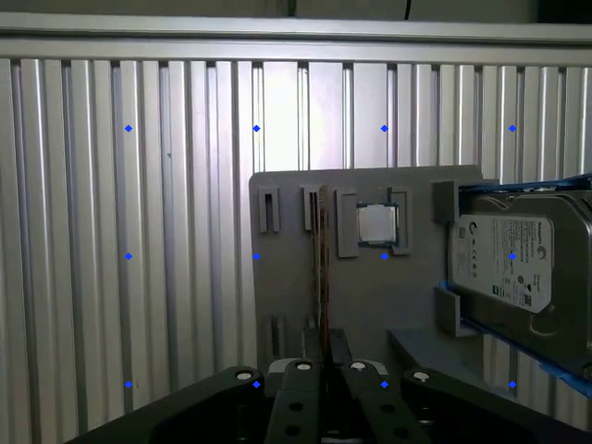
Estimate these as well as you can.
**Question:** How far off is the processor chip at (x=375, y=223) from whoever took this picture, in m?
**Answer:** The range from the camera to the processor chip at (x=375, y=223) is 0.308 m.

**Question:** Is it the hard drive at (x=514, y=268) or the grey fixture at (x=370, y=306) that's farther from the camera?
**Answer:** In terms of distance to the camera, between the hard drive at (x=514, y=268) and the grey fixture at (x=370, y=306) the larger belongs to the grey fixture.

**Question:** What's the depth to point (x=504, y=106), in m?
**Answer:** The distance between the lens and point (x=504, y=106) is 0.328 m.

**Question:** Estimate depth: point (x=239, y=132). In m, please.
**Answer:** Point (x=239, y=132) appears at a camera distance of 0.313 m.

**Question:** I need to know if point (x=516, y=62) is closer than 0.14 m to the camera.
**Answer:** no

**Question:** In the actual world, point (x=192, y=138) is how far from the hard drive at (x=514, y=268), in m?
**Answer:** A straight line from point (x=192, y=138) to the hard drive at (x=514, y=268) would be 0.263 m long.

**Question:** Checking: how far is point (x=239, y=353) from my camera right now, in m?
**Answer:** Seen from the camera, point (x=239, y=353) lies at a depth of 0.323 m.

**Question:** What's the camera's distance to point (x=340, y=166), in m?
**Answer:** Point (x=340, y=166) sits 0.320 m from the camera.

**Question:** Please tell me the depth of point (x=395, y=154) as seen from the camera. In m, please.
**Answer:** Point (x=395, y=154) appears at a camera distance of 0.323 m.

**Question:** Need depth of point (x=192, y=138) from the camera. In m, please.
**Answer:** The depth of point (x=192, y=138) is 0.311 m.

